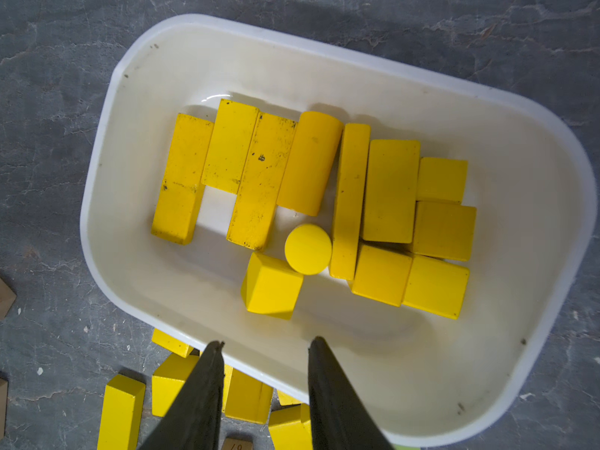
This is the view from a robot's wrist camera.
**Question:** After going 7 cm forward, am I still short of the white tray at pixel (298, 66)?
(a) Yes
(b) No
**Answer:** (a) Yes

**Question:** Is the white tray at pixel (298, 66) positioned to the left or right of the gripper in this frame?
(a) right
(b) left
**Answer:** (a) right

